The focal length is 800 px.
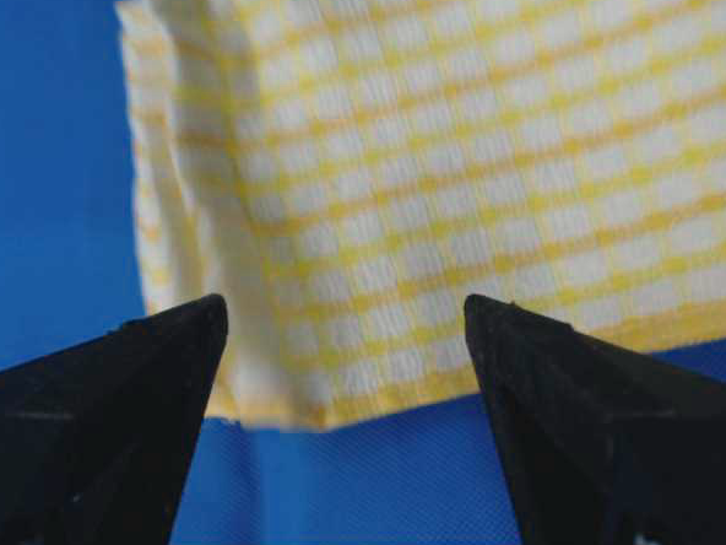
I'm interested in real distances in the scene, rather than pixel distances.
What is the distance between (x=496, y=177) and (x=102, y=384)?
147mm

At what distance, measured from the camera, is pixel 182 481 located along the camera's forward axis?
4.98 inches

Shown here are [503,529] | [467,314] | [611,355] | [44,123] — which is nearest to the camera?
[611,355]

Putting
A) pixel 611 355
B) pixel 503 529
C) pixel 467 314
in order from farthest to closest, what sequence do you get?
pixel 503 529 > pixel 467 314 > pixel 611 355

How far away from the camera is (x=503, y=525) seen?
0.208 m

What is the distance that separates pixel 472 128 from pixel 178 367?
13.2 cm

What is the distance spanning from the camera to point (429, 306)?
0.218 m

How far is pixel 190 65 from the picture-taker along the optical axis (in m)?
0.241

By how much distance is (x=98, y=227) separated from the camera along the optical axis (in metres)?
0.254

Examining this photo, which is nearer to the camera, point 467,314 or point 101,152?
point 467,314

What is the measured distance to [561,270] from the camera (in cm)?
21.2

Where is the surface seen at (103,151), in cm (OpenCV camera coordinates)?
(-8.5, -3.9, 26.0)

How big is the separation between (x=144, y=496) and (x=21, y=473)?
1.69 inches

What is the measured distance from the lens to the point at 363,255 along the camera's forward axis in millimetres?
224

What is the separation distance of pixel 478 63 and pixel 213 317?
0.124m

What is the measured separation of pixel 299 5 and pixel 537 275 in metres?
0.106

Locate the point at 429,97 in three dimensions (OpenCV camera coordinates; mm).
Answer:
(19, -50, 228)

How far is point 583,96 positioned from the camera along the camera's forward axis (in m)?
0.219

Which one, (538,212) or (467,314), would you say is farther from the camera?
(538,212)

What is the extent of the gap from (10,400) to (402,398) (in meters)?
0.136

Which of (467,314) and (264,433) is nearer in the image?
(467,314)

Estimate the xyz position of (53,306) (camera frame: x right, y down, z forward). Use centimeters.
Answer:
(-9.9, 1.1, 25.2)

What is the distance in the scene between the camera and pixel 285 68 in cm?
23.8
